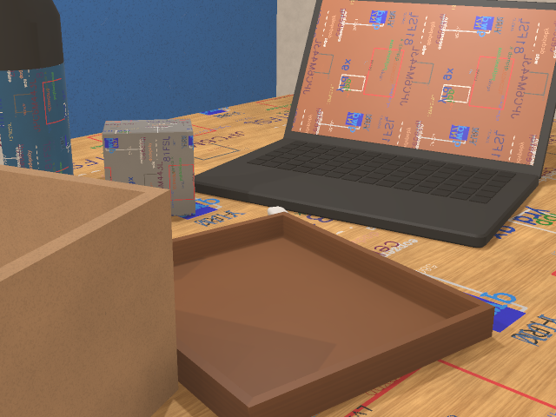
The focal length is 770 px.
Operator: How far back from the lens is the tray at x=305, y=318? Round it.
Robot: about 52 centimeters
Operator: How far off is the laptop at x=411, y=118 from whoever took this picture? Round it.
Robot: about 88 centimeters
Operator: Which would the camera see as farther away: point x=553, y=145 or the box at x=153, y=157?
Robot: point x=553, y=145
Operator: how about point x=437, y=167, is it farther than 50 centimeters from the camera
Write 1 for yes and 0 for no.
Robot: 1
